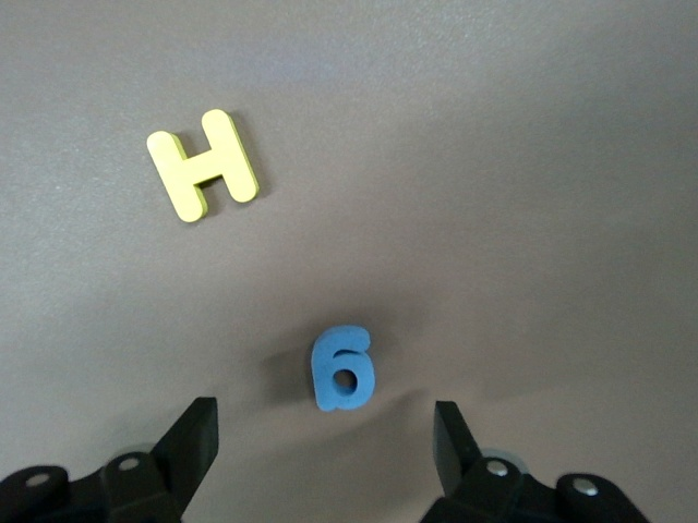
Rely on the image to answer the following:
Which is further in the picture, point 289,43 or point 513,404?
point 513,404

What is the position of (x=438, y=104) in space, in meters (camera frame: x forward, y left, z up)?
(0.145, -0.030, 0.056)

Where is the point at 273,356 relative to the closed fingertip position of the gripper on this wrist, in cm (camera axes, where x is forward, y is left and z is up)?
(0.3, 2.1, 2.6)

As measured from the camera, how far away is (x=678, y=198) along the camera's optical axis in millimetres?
154

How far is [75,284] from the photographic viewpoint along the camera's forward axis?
0.522ft

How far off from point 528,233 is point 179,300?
0.439ft

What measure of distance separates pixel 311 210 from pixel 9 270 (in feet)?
0.381

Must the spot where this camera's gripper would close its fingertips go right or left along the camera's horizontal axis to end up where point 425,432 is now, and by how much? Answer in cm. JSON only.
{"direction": "right", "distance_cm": 4.1}

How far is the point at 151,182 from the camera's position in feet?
0.494

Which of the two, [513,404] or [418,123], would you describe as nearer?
[418,123]

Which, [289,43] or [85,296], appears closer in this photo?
[289,43]

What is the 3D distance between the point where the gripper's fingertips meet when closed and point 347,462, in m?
0.027

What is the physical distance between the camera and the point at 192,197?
145 mm

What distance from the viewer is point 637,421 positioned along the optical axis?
0.176m

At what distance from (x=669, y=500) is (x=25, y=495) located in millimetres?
238

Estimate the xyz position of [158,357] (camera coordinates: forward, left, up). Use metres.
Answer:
(0.166, 0.077, -0.036)

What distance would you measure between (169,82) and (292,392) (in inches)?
4.86

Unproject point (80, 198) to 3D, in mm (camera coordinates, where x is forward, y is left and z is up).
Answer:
(151, 98, 24)

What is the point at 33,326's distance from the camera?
0.163 m

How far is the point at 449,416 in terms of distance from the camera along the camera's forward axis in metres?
0.138

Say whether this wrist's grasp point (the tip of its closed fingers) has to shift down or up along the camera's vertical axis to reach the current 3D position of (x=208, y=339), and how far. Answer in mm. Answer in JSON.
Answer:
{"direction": "up", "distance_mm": 34}

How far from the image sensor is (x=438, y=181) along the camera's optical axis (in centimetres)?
15.1

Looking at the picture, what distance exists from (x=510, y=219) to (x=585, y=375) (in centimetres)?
7.3

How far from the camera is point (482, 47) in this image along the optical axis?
14.1 cm
